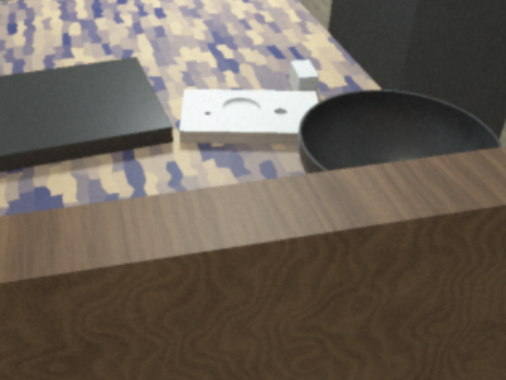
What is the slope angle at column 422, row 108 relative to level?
82 deg
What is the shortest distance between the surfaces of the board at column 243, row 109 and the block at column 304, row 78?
8 millimetres
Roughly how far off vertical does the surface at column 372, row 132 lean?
40 deg
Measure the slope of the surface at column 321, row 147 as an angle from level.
51 deg
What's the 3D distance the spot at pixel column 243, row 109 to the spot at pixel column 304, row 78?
95 millimetres
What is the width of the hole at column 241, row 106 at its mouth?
47 millimetres
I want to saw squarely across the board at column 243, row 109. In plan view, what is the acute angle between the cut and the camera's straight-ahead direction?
2 deg
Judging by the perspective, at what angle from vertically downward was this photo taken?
52 deg
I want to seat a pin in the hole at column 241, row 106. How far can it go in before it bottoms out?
5 millimetres
